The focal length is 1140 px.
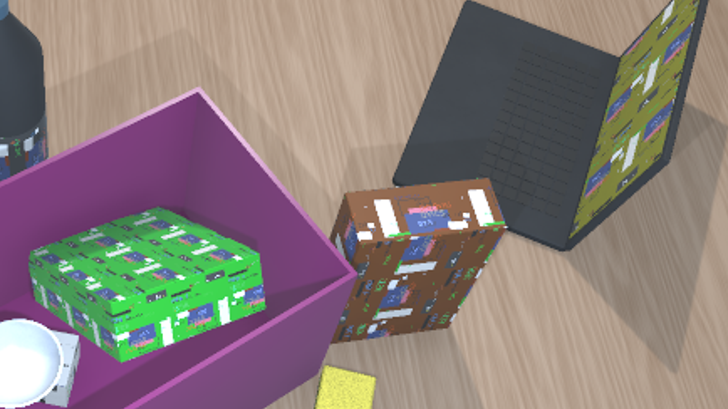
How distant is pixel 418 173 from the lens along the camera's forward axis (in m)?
1.413

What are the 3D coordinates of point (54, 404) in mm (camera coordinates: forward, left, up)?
(1155, 323, -208)

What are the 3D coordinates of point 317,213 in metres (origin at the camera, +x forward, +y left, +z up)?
(1.363, 0.056, -0.011)

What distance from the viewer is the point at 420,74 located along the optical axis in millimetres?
1520

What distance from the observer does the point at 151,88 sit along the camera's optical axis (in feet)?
4.651

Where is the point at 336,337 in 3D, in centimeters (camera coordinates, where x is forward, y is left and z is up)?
(125.7, 3.1, -14.8)

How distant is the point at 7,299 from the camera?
3.948ft

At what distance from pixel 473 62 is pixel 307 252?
1.702 ft

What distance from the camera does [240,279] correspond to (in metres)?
1.100

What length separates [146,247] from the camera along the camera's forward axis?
1145 millimetres

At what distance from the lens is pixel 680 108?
4.187 ft

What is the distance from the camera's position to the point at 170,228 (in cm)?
119.1

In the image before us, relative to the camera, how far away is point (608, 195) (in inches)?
52.74
